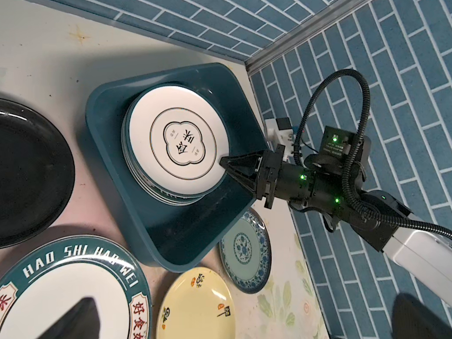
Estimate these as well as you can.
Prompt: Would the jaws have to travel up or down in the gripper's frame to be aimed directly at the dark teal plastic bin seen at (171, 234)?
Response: Down.

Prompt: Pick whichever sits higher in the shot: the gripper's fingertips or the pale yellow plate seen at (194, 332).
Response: The gripper's fingertips.

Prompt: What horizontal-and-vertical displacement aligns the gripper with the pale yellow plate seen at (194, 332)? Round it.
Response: 7 cm left, 35 cm down.

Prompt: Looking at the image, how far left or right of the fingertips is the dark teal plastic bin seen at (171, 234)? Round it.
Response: 11 cm left.

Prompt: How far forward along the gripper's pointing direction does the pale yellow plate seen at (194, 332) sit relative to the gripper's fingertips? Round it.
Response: 21 cm.

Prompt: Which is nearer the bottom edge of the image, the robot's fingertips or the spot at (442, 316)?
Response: The spot at (442, 316).

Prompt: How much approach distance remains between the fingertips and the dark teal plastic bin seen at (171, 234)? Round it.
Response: 29 cm.

